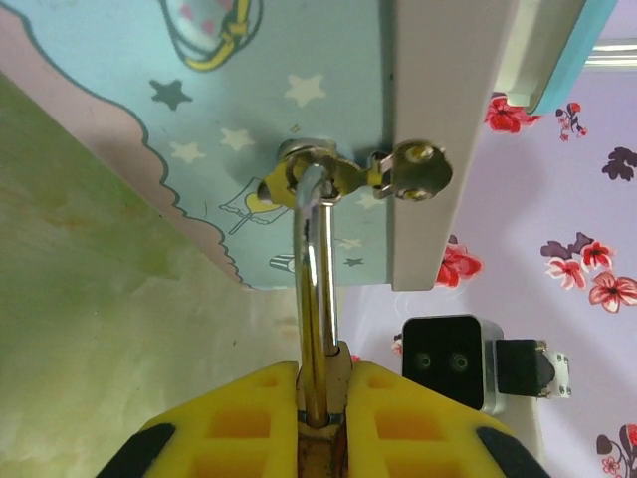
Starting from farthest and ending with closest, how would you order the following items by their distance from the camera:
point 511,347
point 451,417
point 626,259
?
point 626,259 > point 511,347 > point 451,417

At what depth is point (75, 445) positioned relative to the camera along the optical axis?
0.351 feet

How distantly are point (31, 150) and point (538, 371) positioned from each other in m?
0.191

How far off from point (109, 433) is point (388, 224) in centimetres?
10.6

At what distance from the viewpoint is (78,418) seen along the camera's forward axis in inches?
4.22

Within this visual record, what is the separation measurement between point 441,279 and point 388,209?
53.4 cm

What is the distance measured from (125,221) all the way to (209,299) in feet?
0.212

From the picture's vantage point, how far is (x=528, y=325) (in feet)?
1.838

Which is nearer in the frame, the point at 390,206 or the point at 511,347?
the point at 390,206

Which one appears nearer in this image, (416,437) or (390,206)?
(416,437)

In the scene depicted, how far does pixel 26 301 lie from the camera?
89mm

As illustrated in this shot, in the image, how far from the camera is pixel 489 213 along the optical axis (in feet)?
2.001

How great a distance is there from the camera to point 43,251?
0.302 ft

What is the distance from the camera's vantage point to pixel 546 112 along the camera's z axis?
0.288m

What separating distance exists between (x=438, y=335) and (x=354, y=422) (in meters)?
0.130

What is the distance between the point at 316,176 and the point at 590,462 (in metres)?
0.634

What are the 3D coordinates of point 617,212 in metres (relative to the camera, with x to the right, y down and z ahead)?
(0.445, -0.039, 0.576)

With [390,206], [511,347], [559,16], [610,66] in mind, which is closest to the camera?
[390,206]

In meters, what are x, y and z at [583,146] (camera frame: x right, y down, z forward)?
(0.417, -0.144, 0.609)

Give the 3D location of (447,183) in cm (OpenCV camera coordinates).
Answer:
(2.6, -1.1, 8.0)

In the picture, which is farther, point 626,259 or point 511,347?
point 626,259

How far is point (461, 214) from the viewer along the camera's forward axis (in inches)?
24.37

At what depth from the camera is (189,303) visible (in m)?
0.158
